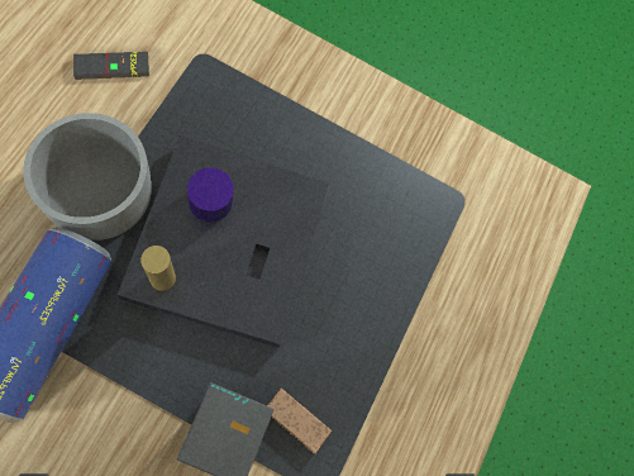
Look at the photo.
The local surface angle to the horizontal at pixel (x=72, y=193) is 0 deg.
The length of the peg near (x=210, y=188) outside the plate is 3.1 cm.
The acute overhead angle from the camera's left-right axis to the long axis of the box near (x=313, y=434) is 38 deg.
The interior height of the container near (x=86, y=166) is 5.0 cm.
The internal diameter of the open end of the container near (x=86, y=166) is 8.0 cm.
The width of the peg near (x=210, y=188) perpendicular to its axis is 3.5 cm.
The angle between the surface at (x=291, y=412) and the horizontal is 0 deg.
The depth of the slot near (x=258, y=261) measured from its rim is 1.4 cm.
